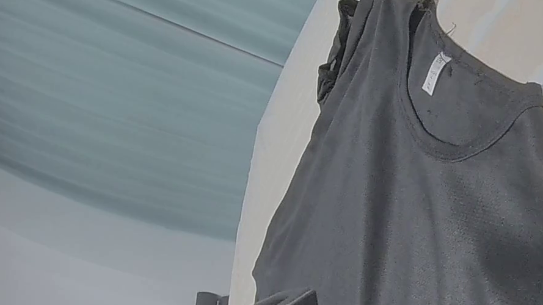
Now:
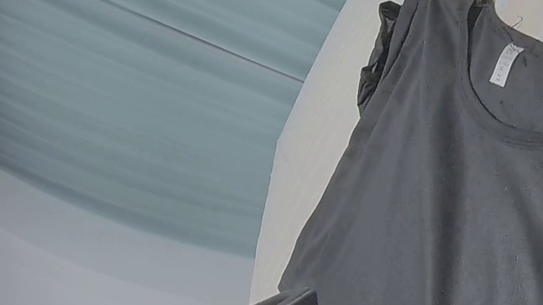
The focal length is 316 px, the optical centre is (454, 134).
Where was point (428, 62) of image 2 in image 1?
[374, 65]
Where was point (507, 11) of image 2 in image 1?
[445, 16]
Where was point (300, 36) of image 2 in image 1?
[280, 22]
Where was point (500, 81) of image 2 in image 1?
[429, 89]
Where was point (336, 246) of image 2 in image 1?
[298, 236]
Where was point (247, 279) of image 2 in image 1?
[228, 264]
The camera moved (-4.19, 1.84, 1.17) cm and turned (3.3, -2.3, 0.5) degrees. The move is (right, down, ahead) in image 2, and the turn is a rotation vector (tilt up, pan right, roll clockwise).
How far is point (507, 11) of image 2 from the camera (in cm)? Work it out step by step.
Match in image 1: (445, 16)
Lens distortion: too large to triangulate
Estimated depth ≈ 25.0 cm
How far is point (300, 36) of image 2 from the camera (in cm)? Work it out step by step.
Match in image 1: (280, 22)
Lens distortion: too large to triangulate
Estimated depth ≈ 146.4 cm
